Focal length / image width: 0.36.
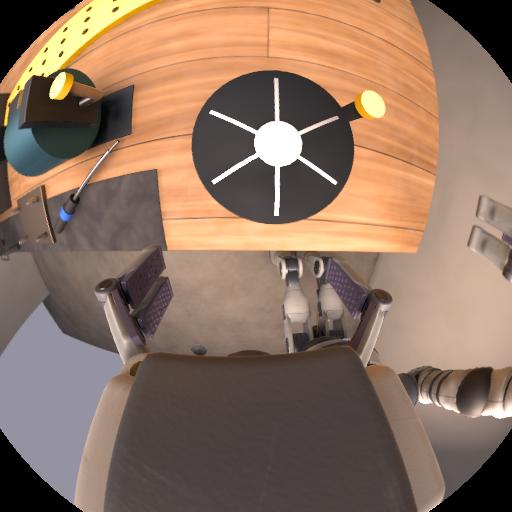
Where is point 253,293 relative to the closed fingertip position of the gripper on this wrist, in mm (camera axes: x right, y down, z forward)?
(-12, 269, 1236)

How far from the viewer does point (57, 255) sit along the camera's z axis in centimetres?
114.4

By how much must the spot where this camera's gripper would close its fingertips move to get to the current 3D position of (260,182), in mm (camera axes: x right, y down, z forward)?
(11, -88, 54)

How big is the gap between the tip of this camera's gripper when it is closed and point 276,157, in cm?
11.7

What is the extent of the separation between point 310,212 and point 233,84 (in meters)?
0.168

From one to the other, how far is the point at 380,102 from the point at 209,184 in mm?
195

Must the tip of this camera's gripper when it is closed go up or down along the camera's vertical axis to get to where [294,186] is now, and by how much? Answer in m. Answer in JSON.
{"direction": "up", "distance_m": 0.085}

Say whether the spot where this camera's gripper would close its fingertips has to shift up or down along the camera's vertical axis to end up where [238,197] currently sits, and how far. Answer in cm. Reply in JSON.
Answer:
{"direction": "up", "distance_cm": 7.3}

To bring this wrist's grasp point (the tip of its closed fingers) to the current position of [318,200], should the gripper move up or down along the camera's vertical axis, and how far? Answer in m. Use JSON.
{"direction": "up", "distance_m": 0.073}

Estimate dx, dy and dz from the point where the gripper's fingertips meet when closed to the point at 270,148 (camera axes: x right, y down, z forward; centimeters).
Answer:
(2.1, -11.6, 3.0)

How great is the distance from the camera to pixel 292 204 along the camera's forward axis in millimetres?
199

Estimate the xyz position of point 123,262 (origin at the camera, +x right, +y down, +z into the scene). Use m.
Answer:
(-1.045, 0.051, 1.210)

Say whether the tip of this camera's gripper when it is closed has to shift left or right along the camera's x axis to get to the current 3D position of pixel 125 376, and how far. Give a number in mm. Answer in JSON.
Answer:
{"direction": "left", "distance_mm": 28}

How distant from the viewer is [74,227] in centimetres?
28.0

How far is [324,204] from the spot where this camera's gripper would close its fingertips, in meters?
0.129

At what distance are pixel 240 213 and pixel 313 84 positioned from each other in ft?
0.565

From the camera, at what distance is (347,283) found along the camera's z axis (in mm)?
105

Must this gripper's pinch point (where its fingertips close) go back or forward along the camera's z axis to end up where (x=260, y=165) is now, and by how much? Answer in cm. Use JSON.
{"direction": "forward", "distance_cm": 4.6}

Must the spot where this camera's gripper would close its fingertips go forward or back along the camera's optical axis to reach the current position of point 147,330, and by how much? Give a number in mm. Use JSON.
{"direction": "back", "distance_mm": 40}

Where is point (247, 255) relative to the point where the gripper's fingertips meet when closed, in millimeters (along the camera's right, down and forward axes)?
(-49, -13, 1084)
